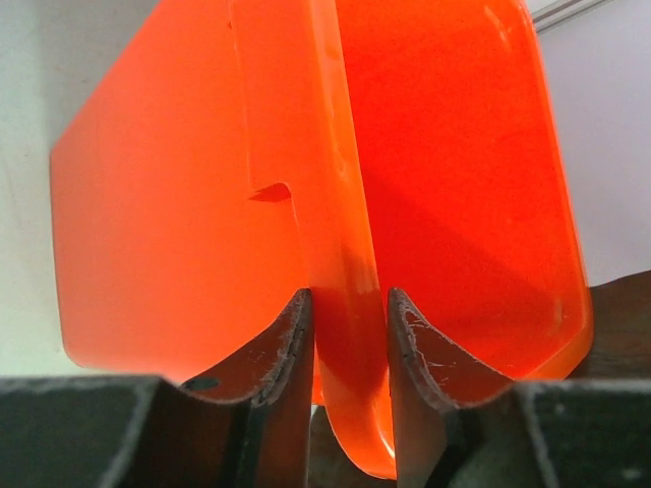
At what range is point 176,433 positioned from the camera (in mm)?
39

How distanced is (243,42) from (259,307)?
10.8cm

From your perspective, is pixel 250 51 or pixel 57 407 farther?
pixel 250 51

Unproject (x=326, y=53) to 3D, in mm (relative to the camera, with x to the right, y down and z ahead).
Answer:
(0, -66, 152)

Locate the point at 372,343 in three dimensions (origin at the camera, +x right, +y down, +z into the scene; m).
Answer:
(0.015, 0.031, 0.136)

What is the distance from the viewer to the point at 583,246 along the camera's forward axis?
716mm

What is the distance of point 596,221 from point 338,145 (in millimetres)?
718

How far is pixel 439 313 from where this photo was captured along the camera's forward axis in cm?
39.3

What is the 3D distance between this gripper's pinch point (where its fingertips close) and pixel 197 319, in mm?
108

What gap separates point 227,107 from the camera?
19.6 cm

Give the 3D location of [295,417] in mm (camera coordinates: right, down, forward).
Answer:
(-6, 33, 84)

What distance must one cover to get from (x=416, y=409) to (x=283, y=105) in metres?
0.124

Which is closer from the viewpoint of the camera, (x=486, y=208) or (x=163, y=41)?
(x=163, y=41)

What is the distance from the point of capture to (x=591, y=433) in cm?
2.9

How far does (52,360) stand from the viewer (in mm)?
404

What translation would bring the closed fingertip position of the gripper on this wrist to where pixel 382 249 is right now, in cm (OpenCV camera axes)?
(4.8, -1.3, 28.0)

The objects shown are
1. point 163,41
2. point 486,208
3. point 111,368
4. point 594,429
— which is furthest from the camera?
point 486,208

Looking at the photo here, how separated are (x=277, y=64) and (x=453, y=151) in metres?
0.279

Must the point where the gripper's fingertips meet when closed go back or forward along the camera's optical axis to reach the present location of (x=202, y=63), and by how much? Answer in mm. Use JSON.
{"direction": "forward", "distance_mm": 62}

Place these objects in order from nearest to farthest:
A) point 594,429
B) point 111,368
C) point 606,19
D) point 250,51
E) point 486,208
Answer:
point 594,429 < point 250,51 < point 111,368 < point 486,208 < point 606,19

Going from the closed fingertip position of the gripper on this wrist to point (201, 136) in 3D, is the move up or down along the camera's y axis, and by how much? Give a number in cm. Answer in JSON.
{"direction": "up", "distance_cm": 7.0}

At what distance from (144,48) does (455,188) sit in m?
0.278

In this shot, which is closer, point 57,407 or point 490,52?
point 57,407

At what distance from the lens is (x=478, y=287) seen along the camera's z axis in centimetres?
38.8

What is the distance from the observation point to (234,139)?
193 millimetres

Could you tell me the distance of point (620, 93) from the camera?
681 millimetres

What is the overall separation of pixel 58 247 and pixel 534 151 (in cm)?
43.1
